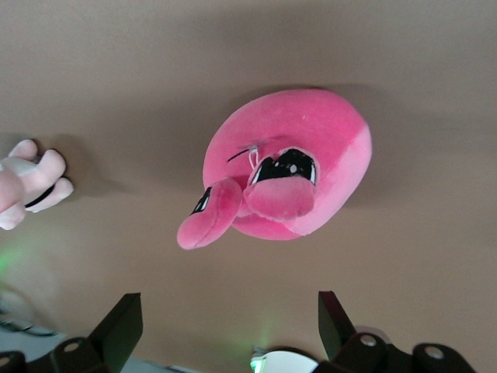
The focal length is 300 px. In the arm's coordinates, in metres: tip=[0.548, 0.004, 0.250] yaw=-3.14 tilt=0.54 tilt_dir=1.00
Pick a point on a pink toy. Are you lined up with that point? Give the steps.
Pink toy: pixel (287, 159)
Where the gripper would land: (302, 130)
Gap right in the picture ≈ 0.011 m, after correcting for the viewing angle (in raw pixels, the point is left of the landing spot)
Gap up in the picture ≈ 0.042 m, after correcting for the viewing angle (in raw pixels, the point is below the landing spot)
Picture right, in the arm's axes = (cos(yaw), sin(yaw)) = (cos(-3.14), sin(-3.14)) = (-1.000, -0.002)
Picture up, in the arm's axes = (-sin(yaw), cos(yaw)) = (0.002, -1.000)
Move = gap right × picture right + gap up × picture up = 0.011 × (-1.000, -0.002) + 0.042 × (0.002, -1.000) = (-0.011, -0.042) m
Goal = tip + move = (0.548, 0.004) + (-0.011, -0.042) = (0.537, -0.038) m
Length of the move = √((-0.011)² + (-0.042)²) = 0.043 m
Lined up (within 0.02 m)? 0.043 ≥ 0.02, so no
